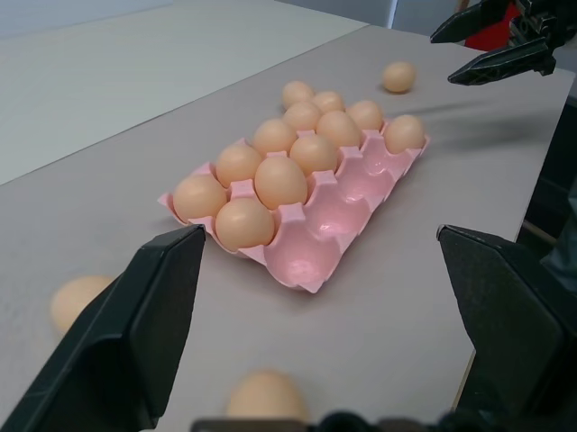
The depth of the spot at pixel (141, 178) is 309 mm.
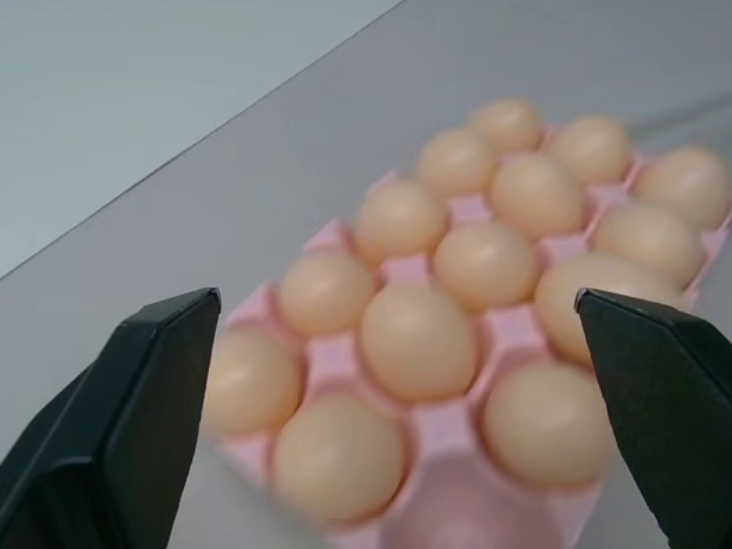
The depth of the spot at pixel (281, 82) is 388 mm.
